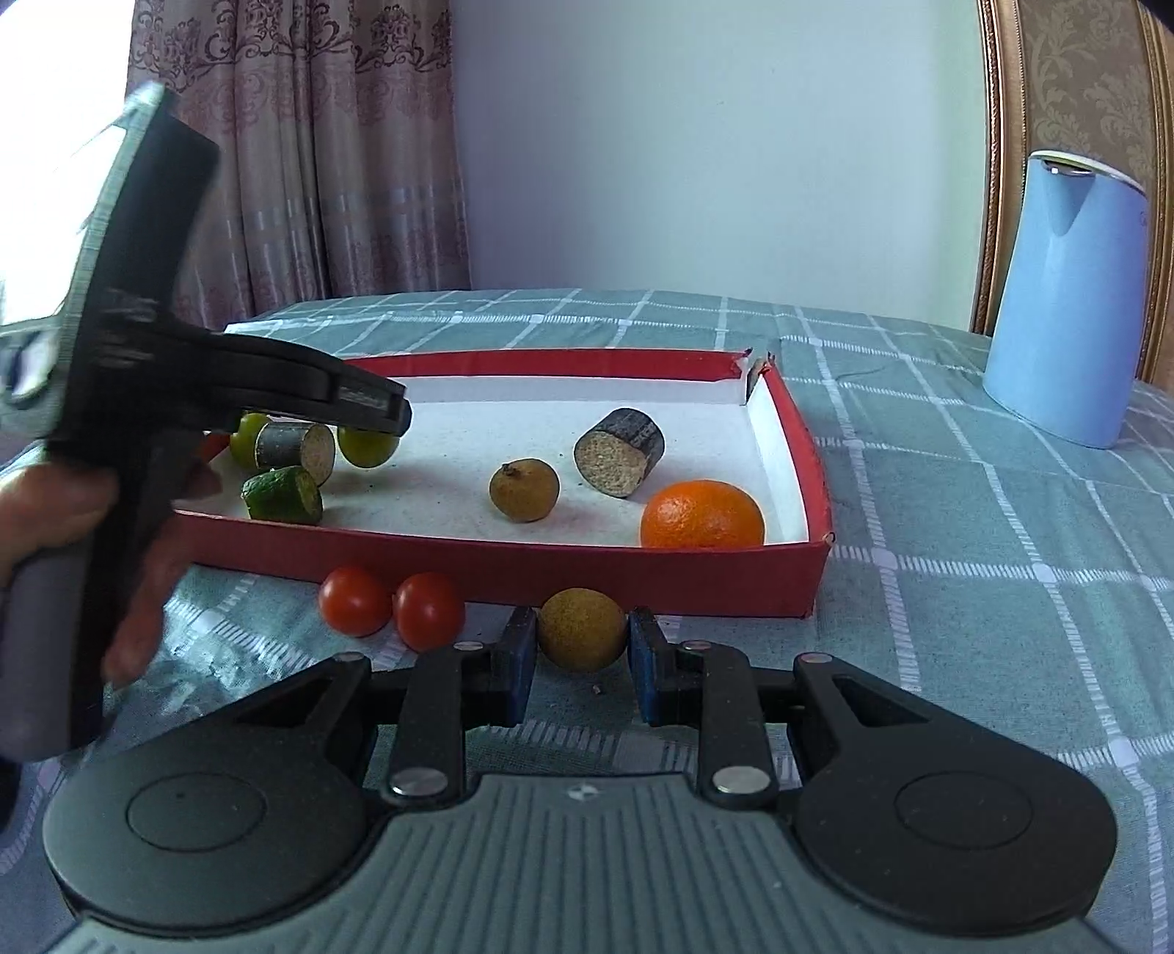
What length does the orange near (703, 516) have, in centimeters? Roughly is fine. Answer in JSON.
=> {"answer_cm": 4}
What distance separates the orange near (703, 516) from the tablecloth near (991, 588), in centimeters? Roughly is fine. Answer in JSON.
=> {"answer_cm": 14}
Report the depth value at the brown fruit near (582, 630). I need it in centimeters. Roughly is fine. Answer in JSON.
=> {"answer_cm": 13}
